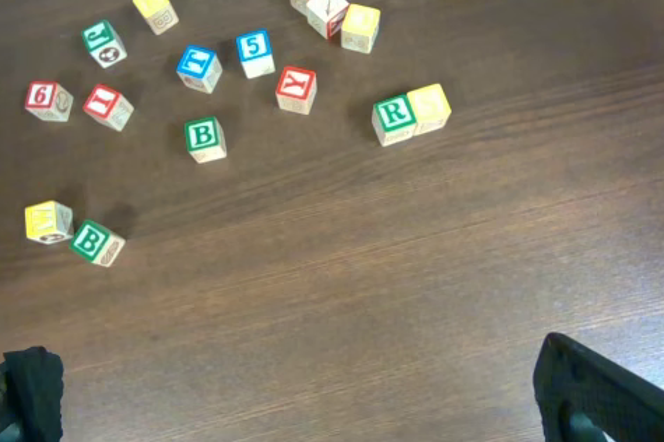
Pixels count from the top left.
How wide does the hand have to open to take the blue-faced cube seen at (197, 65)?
Around 1.5 inches.

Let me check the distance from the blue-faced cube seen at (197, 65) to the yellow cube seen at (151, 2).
Around 3.7 inches.

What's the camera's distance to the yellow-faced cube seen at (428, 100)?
Around 15.7 inches.

